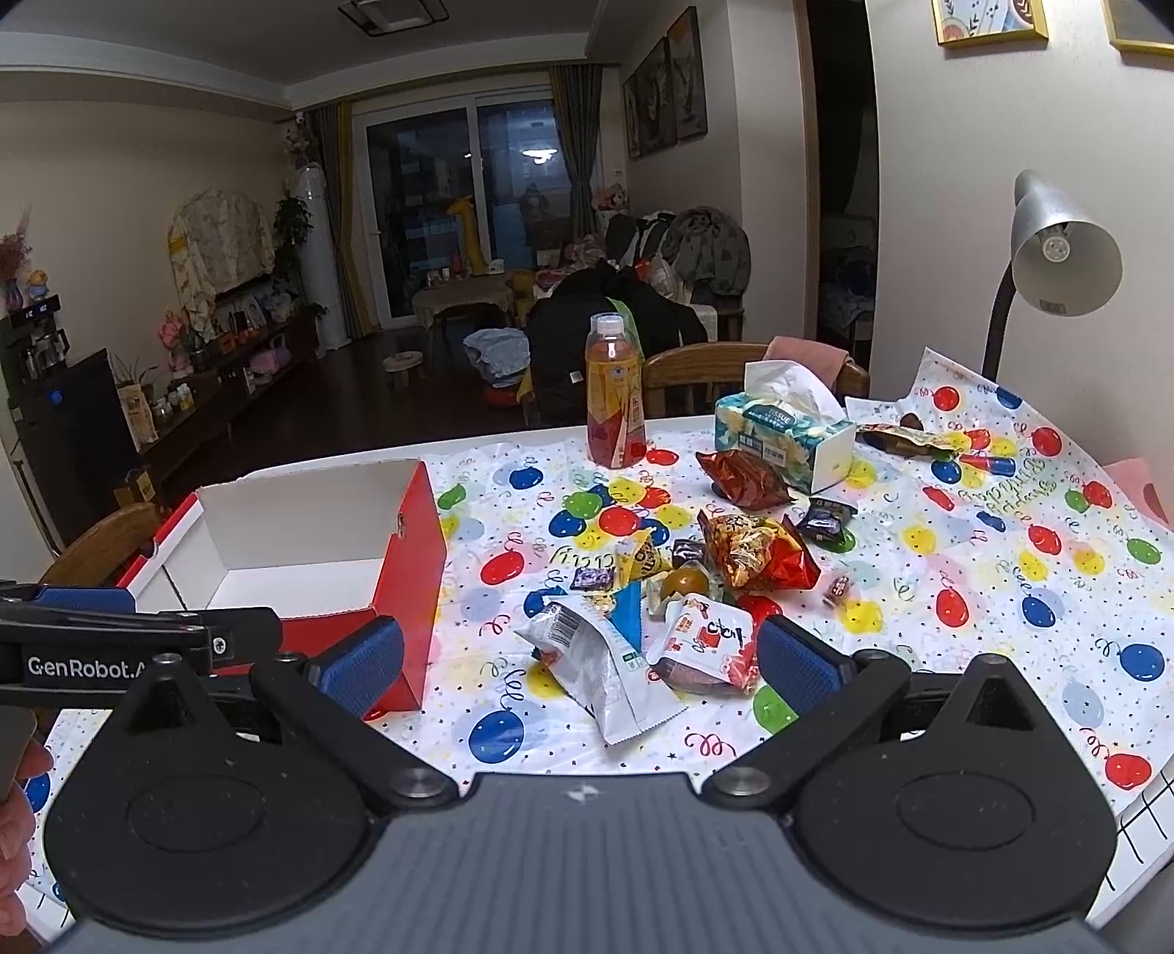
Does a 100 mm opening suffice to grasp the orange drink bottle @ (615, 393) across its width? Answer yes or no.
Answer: yes
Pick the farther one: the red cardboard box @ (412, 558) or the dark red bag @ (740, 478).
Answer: dark red bag
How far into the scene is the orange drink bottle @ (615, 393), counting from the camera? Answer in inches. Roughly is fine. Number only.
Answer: 25
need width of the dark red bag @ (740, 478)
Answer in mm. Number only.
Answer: 58
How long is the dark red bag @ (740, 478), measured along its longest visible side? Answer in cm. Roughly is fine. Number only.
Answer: 11
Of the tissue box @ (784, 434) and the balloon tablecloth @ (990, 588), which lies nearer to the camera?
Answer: balloon tablecloth
